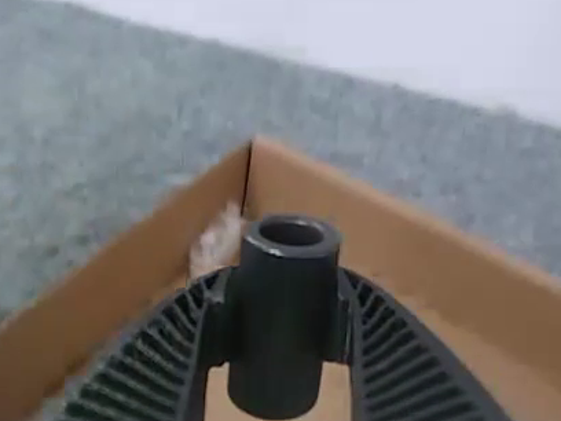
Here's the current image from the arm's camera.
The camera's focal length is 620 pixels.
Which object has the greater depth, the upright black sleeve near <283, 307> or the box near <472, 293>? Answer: the box
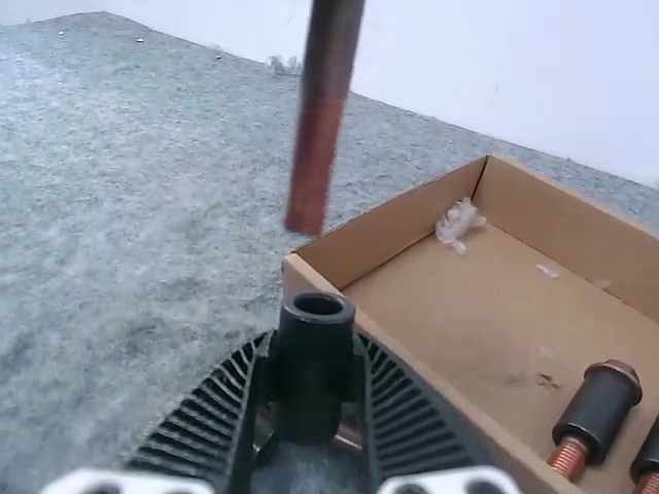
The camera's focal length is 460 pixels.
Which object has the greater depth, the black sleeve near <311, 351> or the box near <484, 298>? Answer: the box
